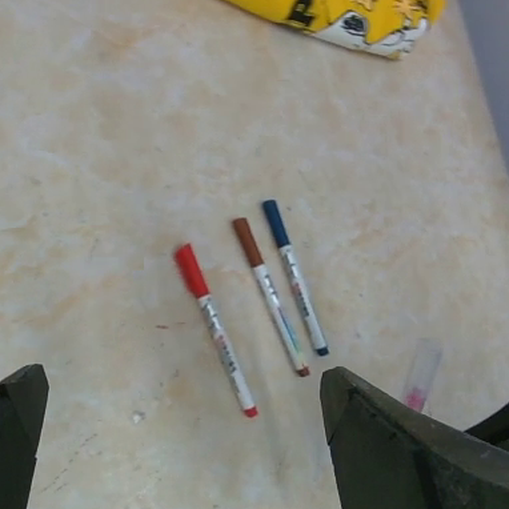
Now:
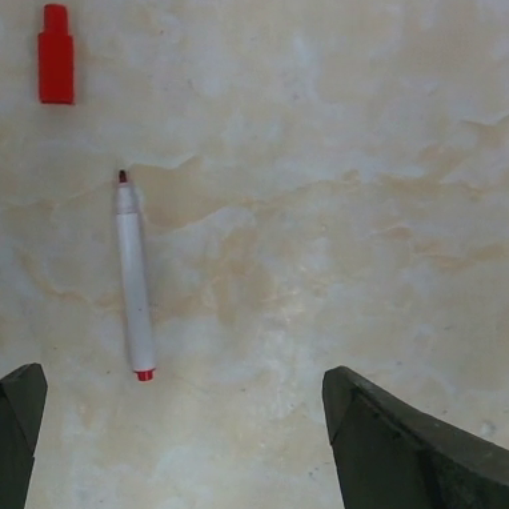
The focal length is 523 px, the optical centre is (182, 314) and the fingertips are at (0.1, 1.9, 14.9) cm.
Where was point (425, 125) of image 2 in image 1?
out of view
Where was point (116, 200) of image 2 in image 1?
out of view
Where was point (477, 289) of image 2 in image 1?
[74, 328]
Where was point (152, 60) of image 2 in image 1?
out of view
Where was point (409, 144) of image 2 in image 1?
out of view
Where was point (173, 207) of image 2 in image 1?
out of view
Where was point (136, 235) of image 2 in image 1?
out of view
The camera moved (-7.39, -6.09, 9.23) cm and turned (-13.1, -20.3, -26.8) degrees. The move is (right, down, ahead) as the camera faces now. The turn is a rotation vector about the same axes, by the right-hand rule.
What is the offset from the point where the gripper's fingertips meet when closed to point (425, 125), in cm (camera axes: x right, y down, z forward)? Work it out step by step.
Match in image 1: out of view, so can't triangulate
Estimated depth ≈ 23.0 cm
Right of the camera = (x - centre x) × depth / focal length = (425 - 182) × 23.0 / 523 = 10.7 cm
Down from the camera = (y - centre y) × depth / focal length = (125 - 314) × 23.0 / 523 = -8.3 cm
Offset = (right, down, depth) - fingertips = (10.7, -8.3, 23.0) - (0.1, 1.9, 14.9) = (10.6, -10.2, 8.1) cm
Between the fingers? no
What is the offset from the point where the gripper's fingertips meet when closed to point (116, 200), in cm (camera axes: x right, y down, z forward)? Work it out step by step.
Match in image 1: out of view, so can't triangulate
Estimated depth ≈ 21.3 cm
Right of the camera = (x - centre x) × depth / focal length = (116 - 182) × 21.3 / 523 = -2.7 cm
Down from the camera = (y - centre y) × depth / focal length = (200 - 314) × 21.3 / 523 = -4.6 cm
Offset = (right, down, depth) - fingertips = (-2.7, -4.6, 21.3) - (0.1, 1.9, 14.9) = (-2.8, -6.5, 6.4) cm
Between the fingers? no
